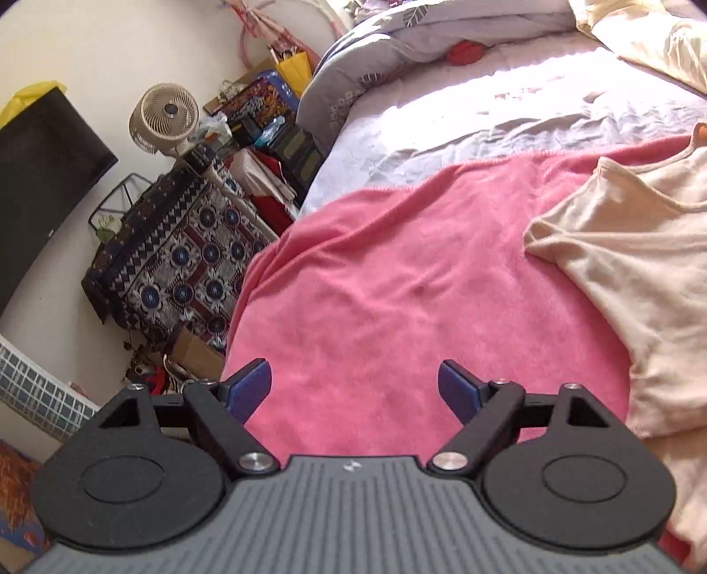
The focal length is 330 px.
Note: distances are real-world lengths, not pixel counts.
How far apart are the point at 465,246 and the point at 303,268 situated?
0.166 metres

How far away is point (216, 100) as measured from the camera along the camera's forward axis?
5.230ft

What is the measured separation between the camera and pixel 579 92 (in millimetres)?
331

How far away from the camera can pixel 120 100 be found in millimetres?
1075

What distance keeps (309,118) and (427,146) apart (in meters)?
0.519

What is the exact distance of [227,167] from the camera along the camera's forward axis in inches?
55.62

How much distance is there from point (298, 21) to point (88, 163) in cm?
158.3

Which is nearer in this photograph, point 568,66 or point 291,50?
point 568,66

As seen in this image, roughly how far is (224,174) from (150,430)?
144.8 centimetres

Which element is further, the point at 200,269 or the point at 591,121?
the point at 200,269

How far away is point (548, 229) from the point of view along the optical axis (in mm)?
217

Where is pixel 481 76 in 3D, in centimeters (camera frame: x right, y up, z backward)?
(24.5, 41.4, -51.2)

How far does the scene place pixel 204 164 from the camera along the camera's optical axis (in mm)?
1149

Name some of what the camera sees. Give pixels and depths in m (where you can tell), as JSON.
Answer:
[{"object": "pink blanket", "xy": [398, 283], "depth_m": 0.285}, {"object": "fan", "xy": [164, 115], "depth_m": 0.916}, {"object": "patterned-cloth table", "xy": [177, 265], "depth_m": 1.092}, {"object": "shirt", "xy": [641, 274]}]

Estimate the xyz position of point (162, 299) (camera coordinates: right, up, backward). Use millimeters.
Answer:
(-680, -36, -1025)

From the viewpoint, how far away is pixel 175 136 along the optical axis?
97.1 cm

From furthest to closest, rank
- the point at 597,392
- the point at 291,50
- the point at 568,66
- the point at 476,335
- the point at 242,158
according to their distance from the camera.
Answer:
1. the point at 291,50
2. the point at 242,158
3. the point at 568,66
4. the point at 476,335
5. the point at 597,392

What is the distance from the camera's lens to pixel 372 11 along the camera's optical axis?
5.500 feet
